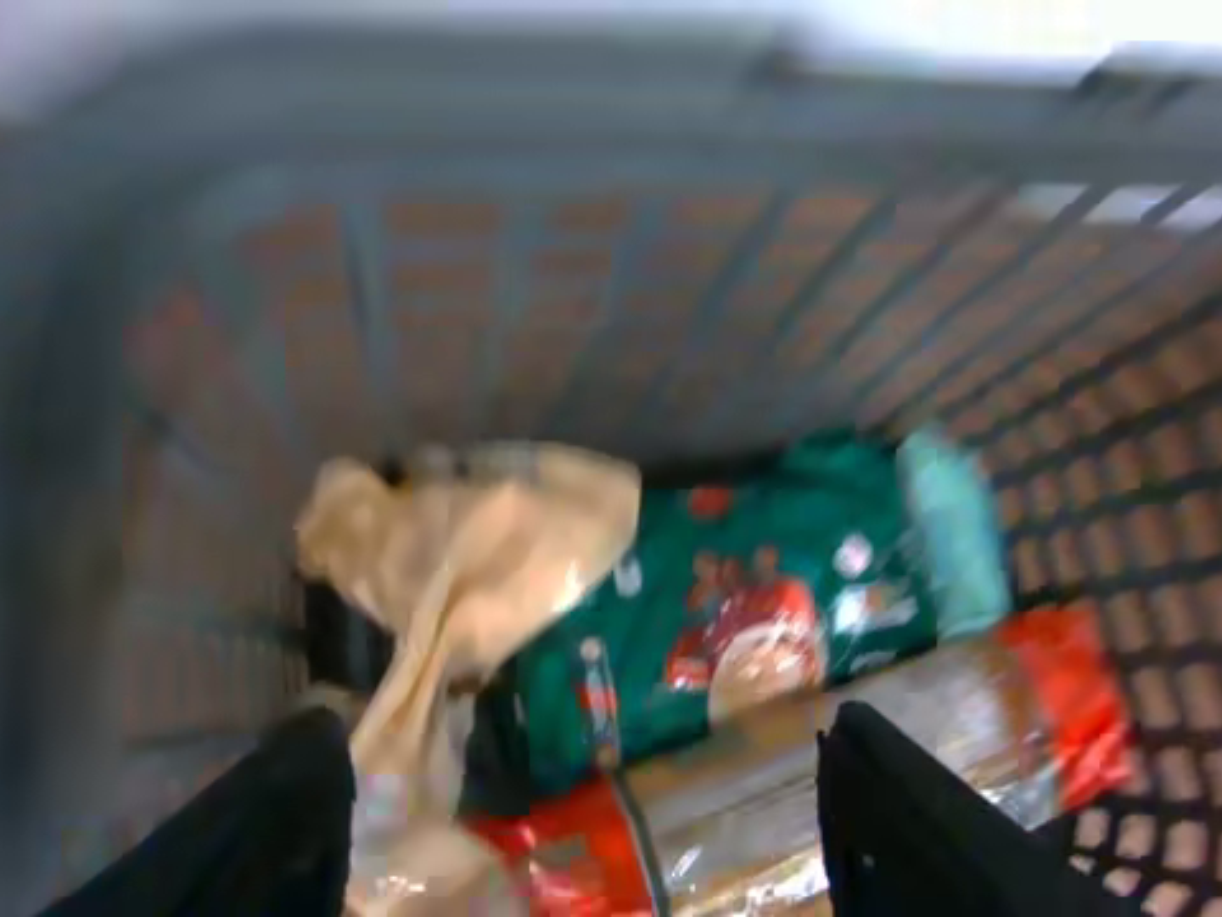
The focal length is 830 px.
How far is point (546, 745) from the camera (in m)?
0.303
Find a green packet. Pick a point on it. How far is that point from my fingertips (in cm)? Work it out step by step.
Where the fingertips would meet: at (604, 752), depth: about 9.5 cm
Green packet: at (759, 599), depth: about 32.7 cm
Forward = object depth - fingertip depth = 32.7 - 9.5 = 23.2 cm
Right of the fingertips: about 5.9 cm
Down from the fingertips: about 2.1 cm
Total distance = sqrt(forward^2 + right^2 + down^2) = sqrt(23.2^2 + 5.9^2 + 2.1^2) = 24.0 cm
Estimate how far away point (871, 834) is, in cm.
7.8
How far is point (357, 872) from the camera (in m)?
0.278
